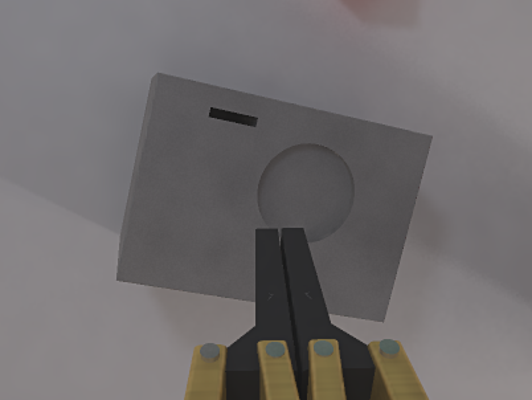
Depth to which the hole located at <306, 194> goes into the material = 0.4 centimeters
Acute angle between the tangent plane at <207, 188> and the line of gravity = 90 degrees
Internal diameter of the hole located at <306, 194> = 4.5 centimeters
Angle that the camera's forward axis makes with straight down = 17 degrees
